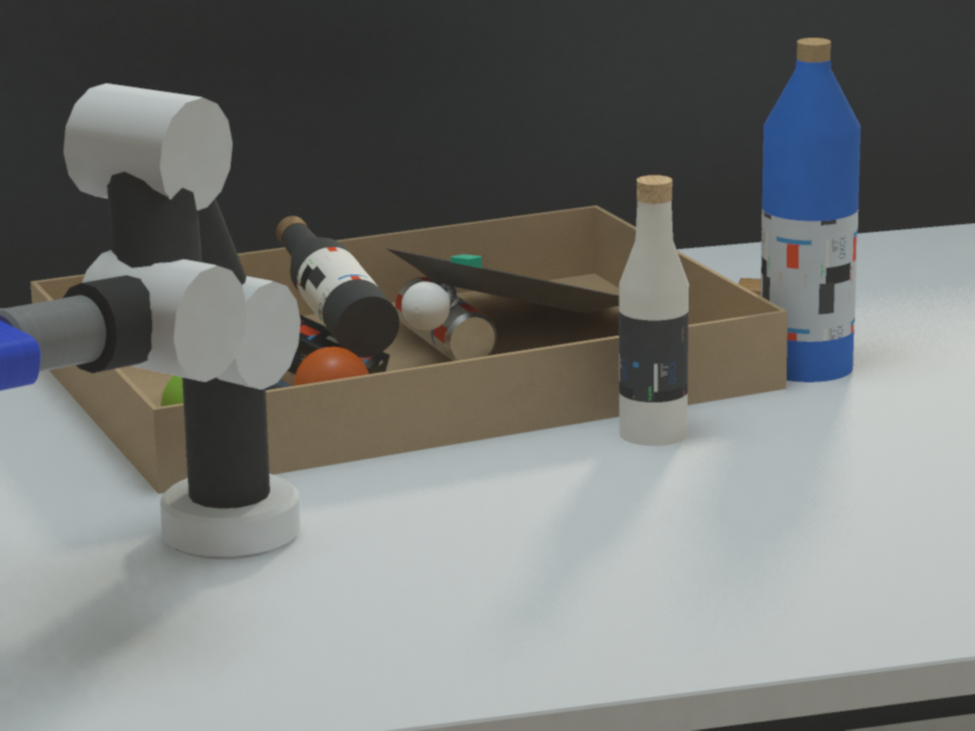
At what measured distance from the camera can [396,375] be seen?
233.3 centimetres

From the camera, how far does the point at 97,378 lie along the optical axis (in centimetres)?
241.1

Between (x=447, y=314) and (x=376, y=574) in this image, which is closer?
(x=376, y=574)

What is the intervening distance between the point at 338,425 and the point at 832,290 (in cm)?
48.8

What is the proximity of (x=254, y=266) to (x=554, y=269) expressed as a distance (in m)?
0.329

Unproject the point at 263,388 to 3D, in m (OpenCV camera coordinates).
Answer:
(-0.174, 0.018, 2.116)

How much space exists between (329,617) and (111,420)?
0.434 metres

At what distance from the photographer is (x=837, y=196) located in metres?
2.463

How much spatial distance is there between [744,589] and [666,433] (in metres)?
0.316

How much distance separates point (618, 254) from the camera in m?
2.780

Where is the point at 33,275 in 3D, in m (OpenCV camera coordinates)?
(-0.494, -0.098, 2.962)

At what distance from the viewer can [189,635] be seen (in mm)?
2006

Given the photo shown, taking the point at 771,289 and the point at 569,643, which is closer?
the point at 569,643

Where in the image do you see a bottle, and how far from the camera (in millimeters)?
[812,217], 2464 millimeters

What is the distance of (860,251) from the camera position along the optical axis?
9.551 ft

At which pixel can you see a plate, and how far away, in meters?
[510, 285], 2.526 meters

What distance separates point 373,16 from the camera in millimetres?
2964

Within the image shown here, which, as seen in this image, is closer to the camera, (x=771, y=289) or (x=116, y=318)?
(x=116, y=318)

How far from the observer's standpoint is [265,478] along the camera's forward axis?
2.162 metres
